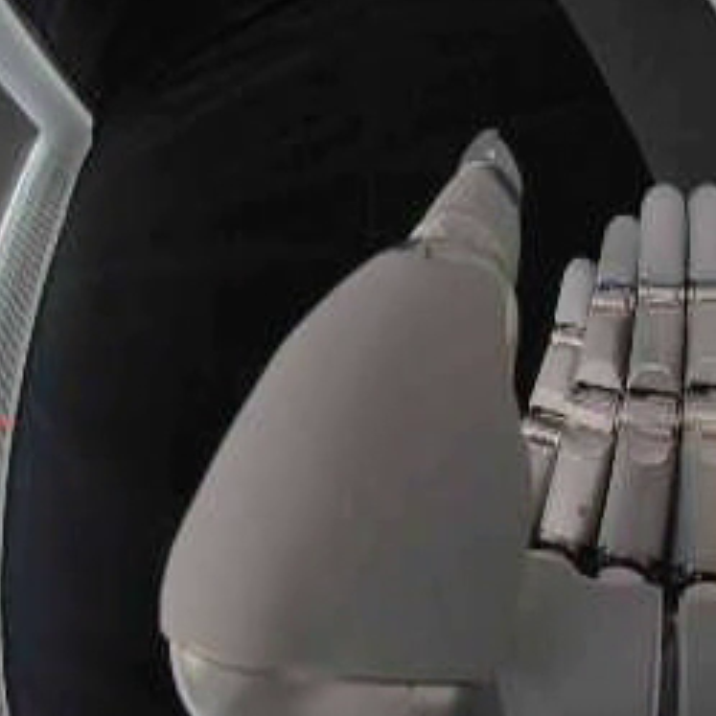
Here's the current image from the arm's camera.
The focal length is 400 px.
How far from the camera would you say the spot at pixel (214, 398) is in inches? 34.0 inches
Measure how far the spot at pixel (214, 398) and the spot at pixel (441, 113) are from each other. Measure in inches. 30.0 inches
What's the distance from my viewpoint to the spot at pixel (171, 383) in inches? 36.5 inches
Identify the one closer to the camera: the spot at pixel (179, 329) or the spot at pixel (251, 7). The spot at pixel (179, 329)
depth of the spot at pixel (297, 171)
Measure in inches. 39.6 inches
